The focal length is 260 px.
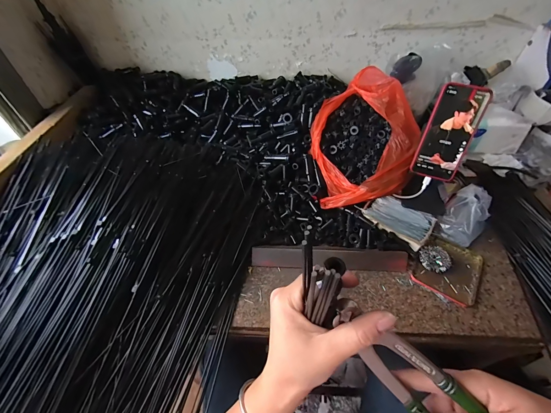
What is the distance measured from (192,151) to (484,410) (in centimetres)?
55.1

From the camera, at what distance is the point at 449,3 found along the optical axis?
64.6 cm

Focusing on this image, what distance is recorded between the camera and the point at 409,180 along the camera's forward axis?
54.6cm

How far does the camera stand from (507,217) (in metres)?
0.53

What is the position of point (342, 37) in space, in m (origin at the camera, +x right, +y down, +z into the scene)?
(0.178, -0.450, 0.704)

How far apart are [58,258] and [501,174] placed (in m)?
0.94

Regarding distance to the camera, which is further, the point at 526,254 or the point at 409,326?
the point at 526,254

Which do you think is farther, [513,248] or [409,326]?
[513,248]

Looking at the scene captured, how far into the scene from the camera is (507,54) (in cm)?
70.9

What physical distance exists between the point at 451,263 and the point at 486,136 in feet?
1.20

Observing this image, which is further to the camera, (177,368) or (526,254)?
(526,254)

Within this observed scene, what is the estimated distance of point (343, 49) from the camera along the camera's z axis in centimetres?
72.7

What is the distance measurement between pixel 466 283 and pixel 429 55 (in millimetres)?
523

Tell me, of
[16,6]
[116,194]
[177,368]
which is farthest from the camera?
[16,6]

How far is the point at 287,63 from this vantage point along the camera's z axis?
0.75 metres

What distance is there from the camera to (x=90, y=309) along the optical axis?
0.38m

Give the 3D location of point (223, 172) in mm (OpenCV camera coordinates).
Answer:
(-116, -76, 596)

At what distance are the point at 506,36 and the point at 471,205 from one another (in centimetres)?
54.8

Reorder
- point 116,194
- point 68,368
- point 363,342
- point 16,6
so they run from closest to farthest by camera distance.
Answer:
point 363,342 < point 68,368 < point 116,194 < point 16,6

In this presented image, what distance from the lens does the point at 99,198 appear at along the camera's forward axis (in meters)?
0.47

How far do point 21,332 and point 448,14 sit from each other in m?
1.06

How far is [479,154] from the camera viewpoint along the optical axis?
67.7cm

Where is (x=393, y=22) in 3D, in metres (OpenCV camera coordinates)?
(0.299, -0.468, 0.671)
